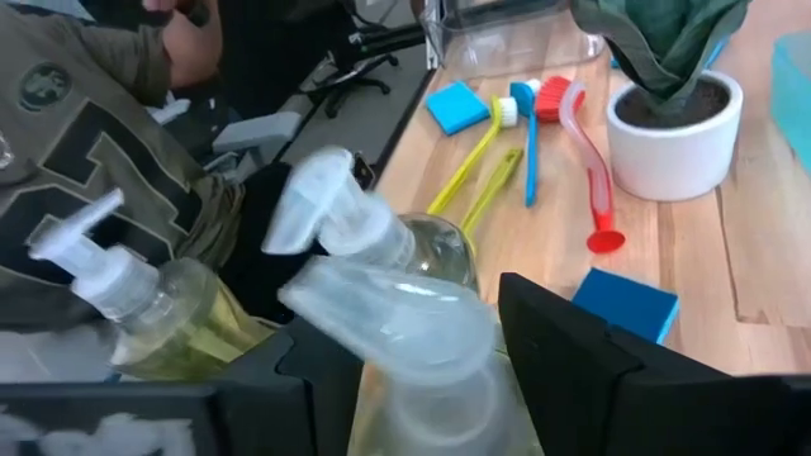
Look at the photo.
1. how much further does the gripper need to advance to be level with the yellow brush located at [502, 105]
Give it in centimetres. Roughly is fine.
About 43 cm.
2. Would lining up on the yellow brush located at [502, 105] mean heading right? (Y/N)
Y.
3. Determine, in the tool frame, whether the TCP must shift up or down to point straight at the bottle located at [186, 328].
Down.
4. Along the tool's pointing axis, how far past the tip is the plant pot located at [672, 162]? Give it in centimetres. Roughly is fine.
About 23 cm.
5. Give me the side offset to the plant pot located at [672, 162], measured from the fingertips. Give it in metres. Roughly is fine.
0.20 m to the right.
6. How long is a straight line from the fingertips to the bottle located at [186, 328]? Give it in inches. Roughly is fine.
About 6 in.
